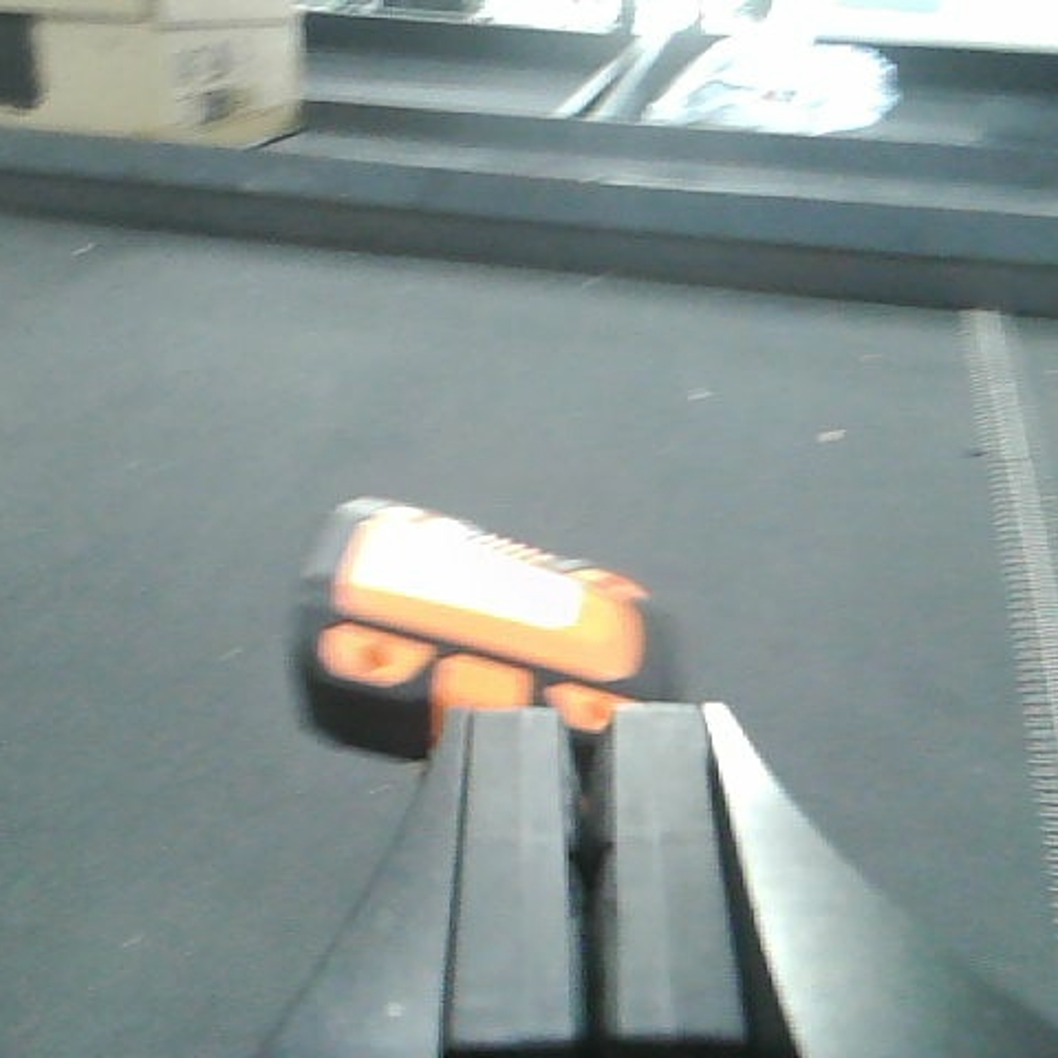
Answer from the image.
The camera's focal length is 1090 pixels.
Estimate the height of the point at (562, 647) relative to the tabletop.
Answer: Its height is 16.6 cm.
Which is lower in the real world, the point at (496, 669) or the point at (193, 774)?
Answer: The point at (193, 774) is lower.
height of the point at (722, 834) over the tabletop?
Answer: Its height is 28.5 cm.
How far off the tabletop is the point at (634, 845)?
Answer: Its height is 28.5 cm.
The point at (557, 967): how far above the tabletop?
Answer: Its height is 28.9 cm.
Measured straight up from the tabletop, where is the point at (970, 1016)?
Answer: It's 29.4 cm up.
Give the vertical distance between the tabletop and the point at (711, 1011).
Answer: It's 28.6 cm up.
